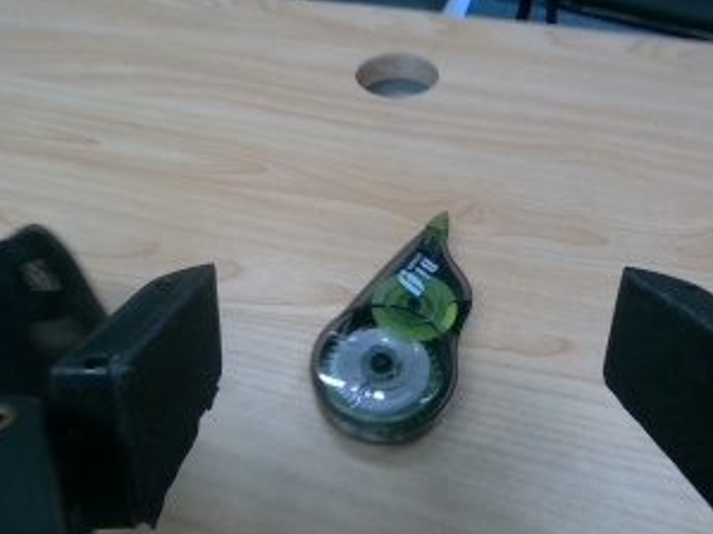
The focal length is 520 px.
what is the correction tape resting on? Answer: on the wooden table
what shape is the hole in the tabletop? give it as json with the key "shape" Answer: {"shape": "round"}
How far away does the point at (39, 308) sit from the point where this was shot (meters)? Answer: 0.143 m
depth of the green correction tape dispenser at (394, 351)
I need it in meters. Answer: 0.175 m
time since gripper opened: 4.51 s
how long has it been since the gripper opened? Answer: it's been 4.51 s since the gripper opened.
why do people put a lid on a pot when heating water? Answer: the lid traps heat so the water boils faster.
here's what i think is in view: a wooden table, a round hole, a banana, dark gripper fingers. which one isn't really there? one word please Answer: banana
